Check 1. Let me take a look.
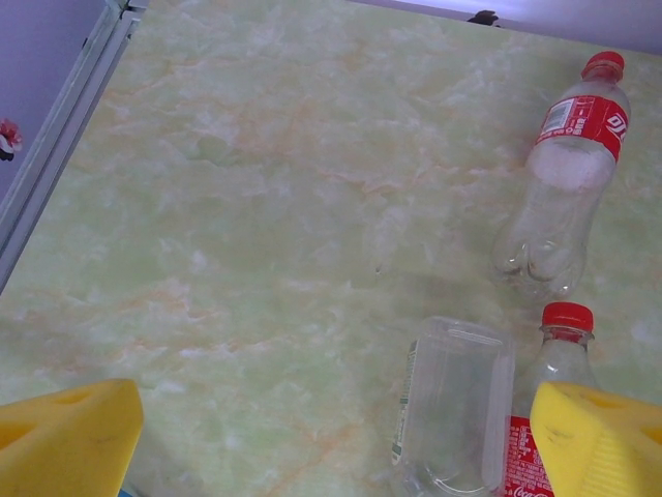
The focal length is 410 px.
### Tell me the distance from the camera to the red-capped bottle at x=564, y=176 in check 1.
About 303 mm

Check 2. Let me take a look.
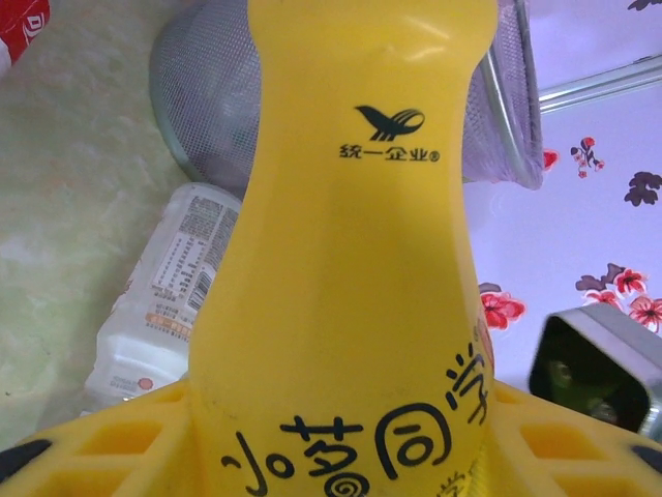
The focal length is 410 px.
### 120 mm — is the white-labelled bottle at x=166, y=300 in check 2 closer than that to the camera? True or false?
False

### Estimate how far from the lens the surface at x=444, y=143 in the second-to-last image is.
About 364 mm

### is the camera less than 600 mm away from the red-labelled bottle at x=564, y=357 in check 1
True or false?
True

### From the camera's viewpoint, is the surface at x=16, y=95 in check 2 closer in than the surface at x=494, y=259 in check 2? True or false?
True

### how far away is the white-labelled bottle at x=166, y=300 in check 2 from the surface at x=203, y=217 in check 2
About 71 mm

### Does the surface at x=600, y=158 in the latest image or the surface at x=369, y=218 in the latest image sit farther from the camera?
The surface at x=600, y=158 in the latest image

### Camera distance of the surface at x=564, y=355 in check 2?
About 141 mm

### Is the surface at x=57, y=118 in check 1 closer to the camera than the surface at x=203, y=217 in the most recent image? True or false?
False

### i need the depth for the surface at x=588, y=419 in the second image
About 70 mm

